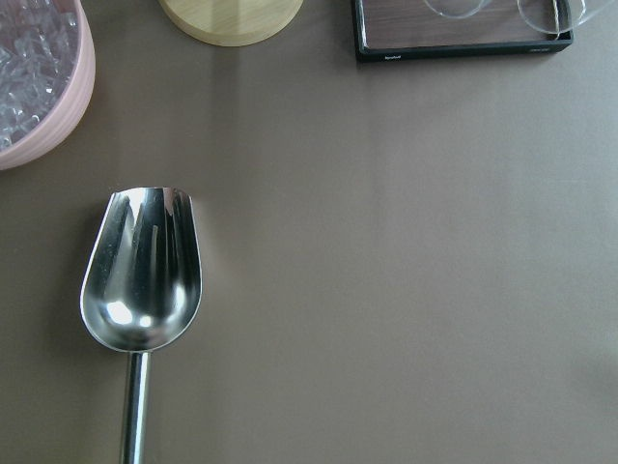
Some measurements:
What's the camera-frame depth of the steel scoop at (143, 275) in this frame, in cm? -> 38.8 cm
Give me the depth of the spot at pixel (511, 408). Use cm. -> 41.1 cm
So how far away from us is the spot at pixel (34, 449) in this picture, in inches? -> 15.2 in
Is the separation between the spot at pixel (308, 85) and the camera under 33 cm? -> no
